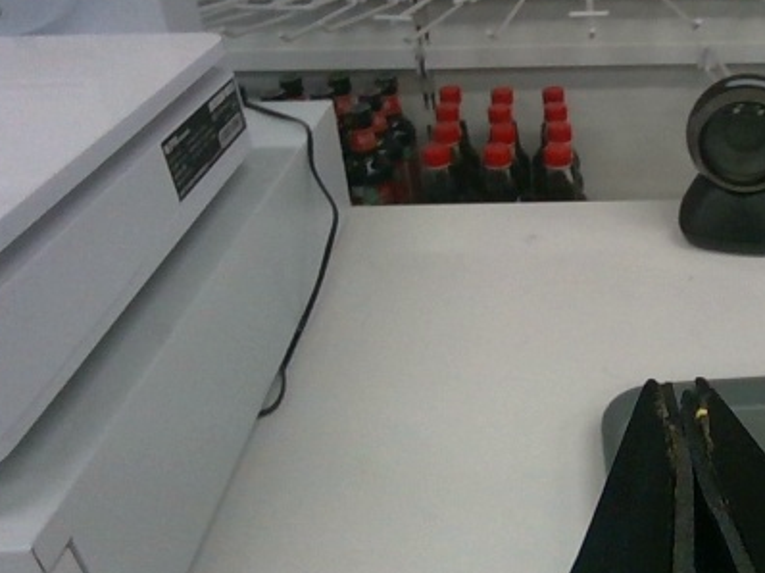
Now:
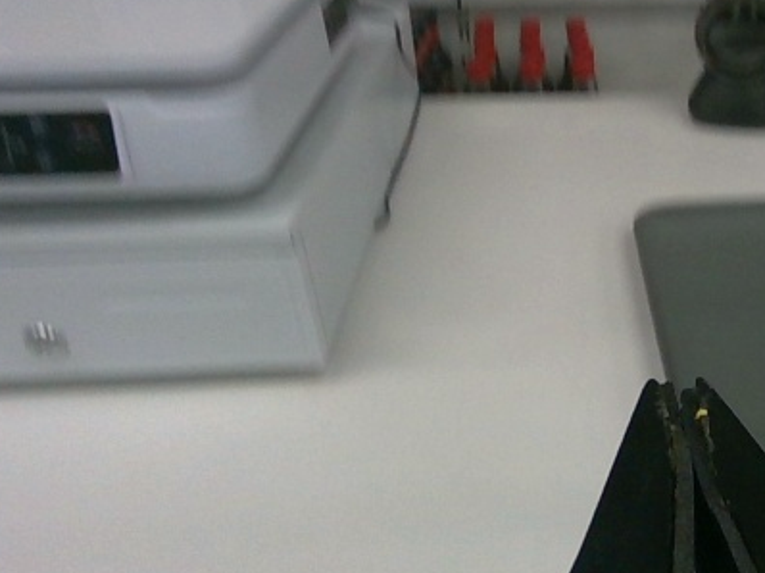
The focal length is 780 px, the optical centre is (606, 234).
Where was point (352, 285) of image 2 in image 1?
[204, 534]
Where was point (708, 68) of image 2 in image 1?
[704, 176]
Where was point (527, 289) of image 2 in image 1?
[453, 527]
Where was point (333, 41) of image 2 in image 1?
[187, 184]
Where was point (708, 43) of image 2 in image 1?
[703, 147]
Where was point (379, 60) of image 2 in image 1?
[274, 189]
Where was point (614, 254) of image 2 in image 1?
[576, 461]
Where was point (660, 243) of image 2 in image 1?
hidden
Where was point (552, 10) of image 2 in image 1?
[528, 72]
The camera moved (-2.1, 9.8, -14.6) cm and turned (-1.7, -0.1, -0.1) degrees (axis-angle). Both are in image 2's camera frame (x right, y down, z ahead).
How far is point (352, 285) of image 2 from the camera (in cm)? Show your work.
In image 1: (204, 534)
Lens distortion: small
With the camera's turn undone = (204, 534) rotated by (1.7, 0.1, 0.1) degrees = (210, 507)
Disparity in y = 507 - 285 = 222 px
Pixels from centre = 507 - 234 = 273 px
Depth = (focal length × move down - pixels from centre × move ahead) / disparity = (780 × 9.8 - 273 × (-14.6)) / 222 = (7644 - (-3985.8)) / 222 = 11629.8 / 222 = 52.4 cm
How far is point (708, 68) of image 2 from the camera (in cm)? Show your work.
In image 1: (704, 176)
Lens distortion: small
With the camera's turn undone = (704, 176) rotated by (1.7, 0.1, 0.1) degrees = (706, 153)
Disparity in y = 153 - 68 = 85 px
Pixels from centre = 153 - 234 = -81 px
Depth = (focal length × move down - pixels from centre × move ahead) / disparity = (780 × 9.8 - (-81) × (-14.6)) / 85 = (7644 - 1182.6) / 85 = 6461.4 / 85 = 76.0 cm
